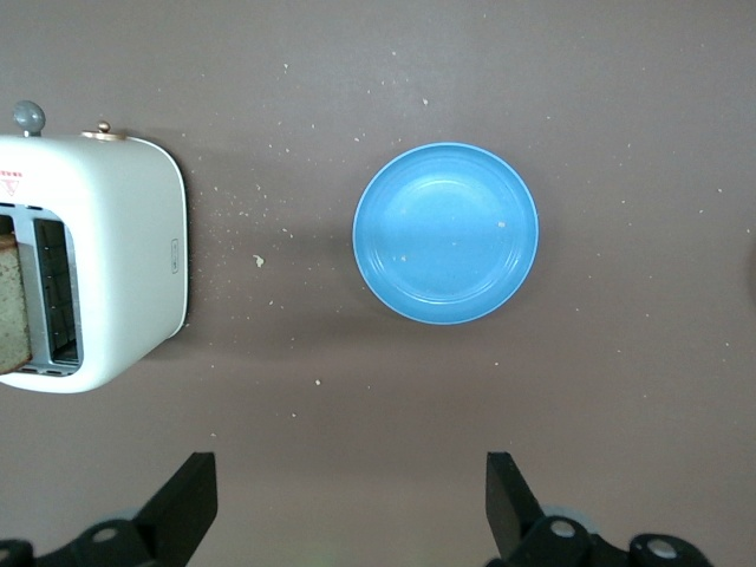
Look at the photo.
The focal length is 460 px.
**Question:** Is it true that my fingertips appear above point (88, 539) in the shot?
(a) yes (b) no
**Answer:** a

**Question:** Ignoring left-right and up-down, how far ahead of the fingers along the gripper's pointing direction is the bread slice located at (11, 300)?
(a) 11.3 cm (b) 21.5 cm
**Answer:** b

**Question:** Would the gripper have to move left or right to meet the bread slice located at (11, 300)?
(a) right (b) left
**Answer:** b

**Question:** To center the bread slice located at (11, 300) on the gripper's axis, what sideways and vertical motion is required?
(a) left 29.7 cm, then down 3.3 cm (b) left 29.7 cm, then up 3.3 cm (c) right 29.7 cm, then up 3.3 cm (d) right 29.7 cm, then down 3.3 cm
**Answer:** b

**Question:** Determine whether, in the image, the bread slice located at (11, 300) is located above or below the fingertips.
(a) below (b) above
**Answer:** b

